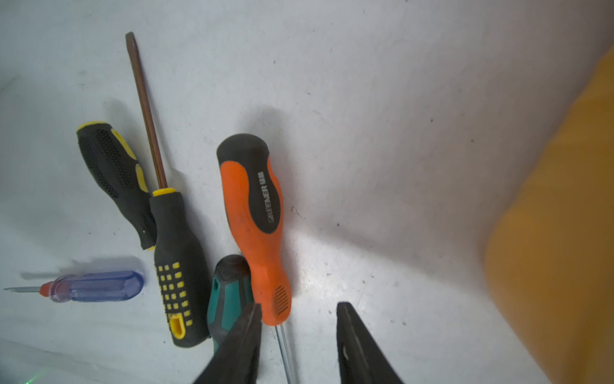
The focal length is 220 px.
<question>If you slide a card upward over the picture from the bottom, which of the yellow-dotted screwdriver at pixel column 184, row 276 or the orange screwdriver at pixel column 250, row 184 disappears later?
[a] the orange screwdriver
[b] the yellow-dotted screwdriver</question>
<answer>a</answer>
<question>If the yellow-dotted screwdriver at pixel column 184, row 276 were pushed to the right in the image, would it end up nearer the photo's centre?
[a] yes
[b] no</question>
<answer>a</answer>
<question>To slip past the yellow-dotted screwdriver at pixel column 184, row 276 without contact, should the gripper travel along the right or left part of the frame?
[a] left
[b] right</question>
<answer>b</answer>
